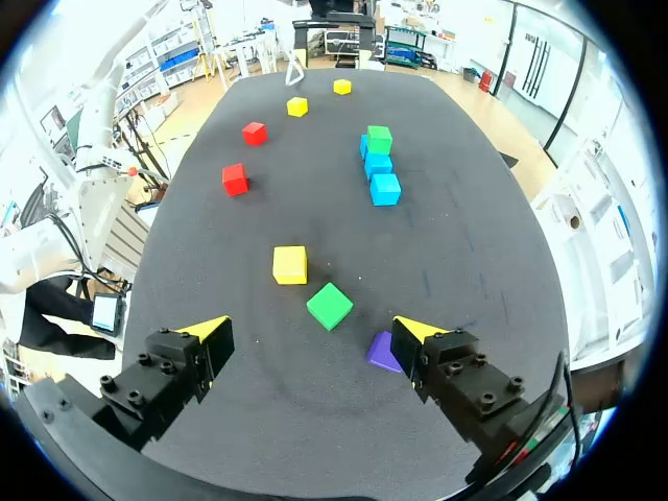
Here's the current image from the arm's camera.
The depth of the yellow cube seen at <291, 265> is 20.7cm.
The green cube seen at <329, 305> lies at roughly 18.7cm from the camera.
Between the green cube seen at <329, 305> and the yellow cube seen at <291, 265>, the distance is 5.2cm.
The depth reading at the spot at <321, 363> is 18.9cm.
